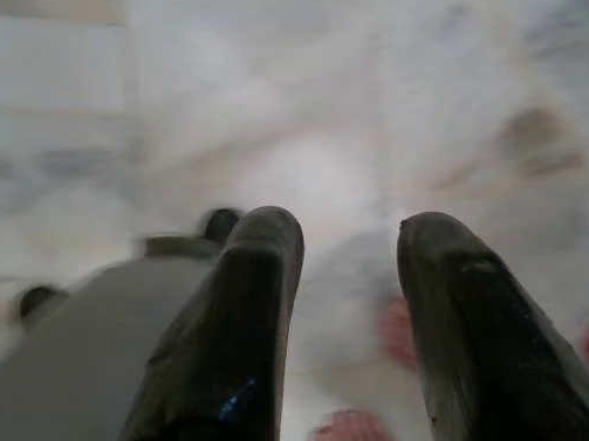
Measured from the camera, the surface at (336, 73) is 611 mm away.
When the surface at (572, 208) and the surface at (110, 224) are compared by distance to the camera, the closer is the surface at (110, 224).
Going straight from the surface at (369, 128) to the surface at (110, 224) covers 362 mm.
The surface at (369, 128) is at a depth of 622 mm.
The surface at (91, 164) appears at a camera distance of 603 mm.
The 3D distance between the surface at (178, 150) and the surface at (391, 212) comes to 296 mm.
